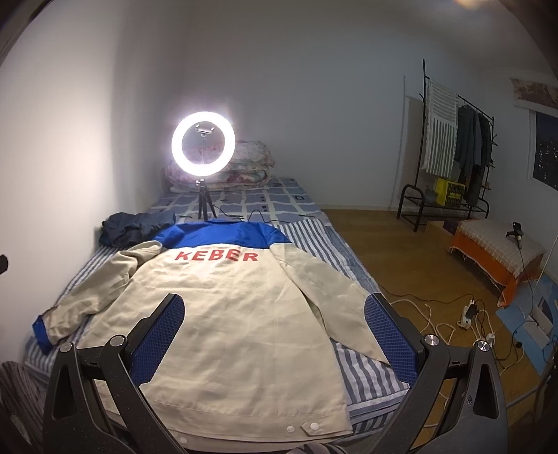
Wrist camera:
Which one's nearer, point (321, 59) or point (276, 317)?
Closer: point (276, 317)
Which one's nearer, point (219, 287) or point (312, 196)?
Closer: point (219, 287)
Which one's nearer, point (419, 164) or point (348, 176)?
Closer: point (419, 164)
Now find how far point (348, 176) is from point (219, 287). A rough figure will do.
Approximately 2.0 m.
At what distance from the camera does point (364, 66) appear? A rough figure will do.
Depth: 1.6 m.
